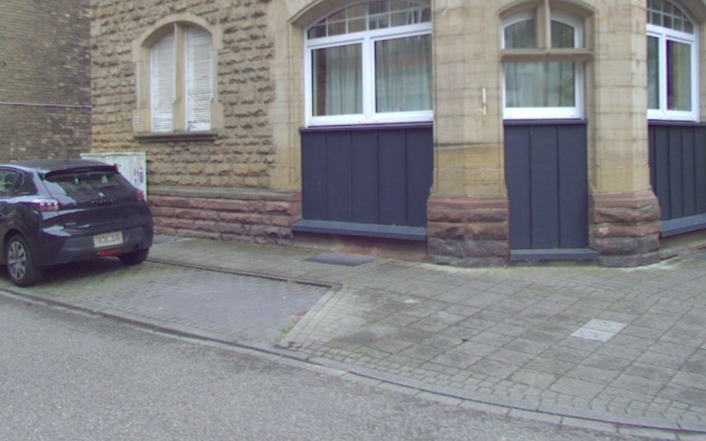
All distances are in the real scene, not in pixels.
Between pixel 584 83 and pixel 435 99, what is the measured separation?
1786mm

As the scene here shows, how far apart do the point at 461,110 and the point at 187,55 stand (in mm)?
5296

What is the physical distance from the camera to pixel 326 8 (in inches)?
372

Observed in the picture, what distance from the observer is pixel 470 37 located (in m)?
8.07

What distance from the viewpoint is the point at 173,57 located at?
11575 mm

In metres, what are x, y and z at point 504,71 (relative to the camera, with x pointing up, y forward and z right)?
(1.71, 8.18, 1.77)

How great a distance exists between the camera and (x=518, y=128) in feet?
27.4

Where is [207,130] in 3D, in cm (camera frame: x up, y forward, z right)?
(141, 1115, -235)

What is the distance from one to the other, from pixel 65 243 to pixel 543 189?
5.65 metres

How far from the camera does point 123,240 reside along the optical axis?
8.51 metres

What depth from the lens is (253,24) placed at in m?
10.1

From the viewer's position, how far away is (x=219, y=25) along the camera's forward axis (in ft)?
34.6

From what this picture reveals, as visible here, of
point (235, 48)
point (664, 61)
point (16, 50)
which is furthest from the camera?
point (16, 50)

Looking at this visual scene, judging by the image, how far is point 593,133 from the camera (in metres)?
8.35

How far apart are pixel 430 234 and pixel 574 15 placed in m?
3.13

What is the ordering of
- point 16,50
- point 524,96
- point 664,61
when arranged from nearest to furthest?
point 524,96 → point 664,61 → point 16,50

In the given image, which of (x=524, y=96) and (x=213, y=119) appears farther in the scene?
(x=213, y=119)

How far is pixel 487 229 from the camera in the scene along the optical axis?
26.7 ft

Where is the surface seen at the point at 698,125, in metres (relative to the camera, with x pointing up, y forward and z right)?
(1.30, 9.84, 4.79)

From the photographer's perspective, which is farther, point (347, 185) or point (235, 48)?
point (235, 48)

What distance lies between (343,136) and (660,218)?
4.05 meters

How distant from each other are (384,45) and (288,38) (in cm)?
138

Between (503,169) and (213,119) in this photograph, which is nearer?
(503,169)
